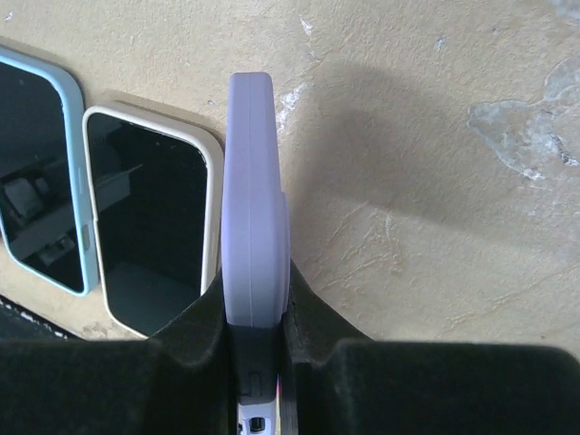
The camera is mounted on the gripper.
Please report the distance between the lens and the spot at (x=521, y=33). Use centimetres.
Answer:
12.8 cm
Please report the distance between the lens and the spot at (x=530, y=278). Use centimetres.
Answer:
16.3 cm
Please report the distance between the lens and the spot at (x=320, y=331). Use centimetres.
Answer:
8.2 cm
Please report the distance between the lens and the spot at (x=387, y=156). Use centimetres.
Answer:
16.1 cm
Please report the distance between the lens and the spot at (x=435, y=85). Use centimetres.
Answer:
14.3 cm
